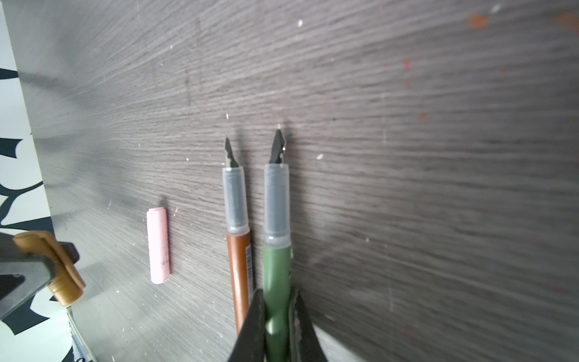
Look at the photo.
1. fingertips to the olive-green pen at (276, 263) under 5 centimeters?
(a) No
(b) Yes
b
2. Does the hand have to go higher or lower in its camera image to point at the brown pen at (240, 257)?
(a) up
(b) down
a
3. Identify whether the brown pen at (240, 257) is left or right of the gripper in the image.
(a) left
(b) right
a
4. How far to go forward till I'm level with the brown pen at (240, 257) (cm)?
1.3 centimeters
